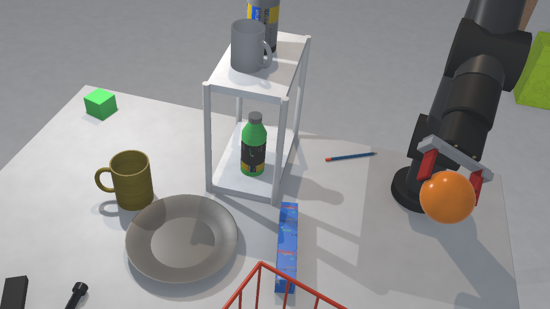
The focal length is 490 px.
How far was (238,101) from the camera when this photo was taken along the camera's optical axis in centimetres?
123.8

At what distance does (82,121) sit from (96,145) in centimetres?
10.7

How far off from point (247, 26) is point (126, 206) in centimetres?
45.8

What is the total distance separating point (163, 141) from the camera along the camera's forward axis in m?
1.227

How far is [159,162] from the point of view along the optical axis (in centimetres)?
117.2

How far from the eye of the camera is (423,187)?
684mm

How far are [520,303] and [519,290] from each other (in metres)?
0.062

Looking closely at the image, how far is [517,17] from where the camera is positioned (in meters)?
0.760

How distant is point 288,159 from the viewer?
121.4 centimetres

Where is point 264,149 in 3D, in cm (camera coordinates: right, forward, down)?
(-2.4, 109.4, -1.2)

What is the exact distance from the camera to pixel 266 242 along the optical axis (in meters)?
1.018

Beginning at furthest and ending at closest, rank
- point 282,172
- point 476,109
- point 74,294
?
point 282,172
point 74,294
point 476,109

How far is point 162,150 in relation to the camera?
1204 millimetres

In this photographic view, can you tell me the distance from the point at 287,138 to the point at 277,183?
230mm

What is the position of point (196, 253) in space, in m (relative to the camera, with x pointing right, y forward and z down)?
(-0.159, 0.979, 0.199)

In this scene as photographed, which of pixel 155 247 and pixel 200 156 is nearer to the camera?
pixel 155 247
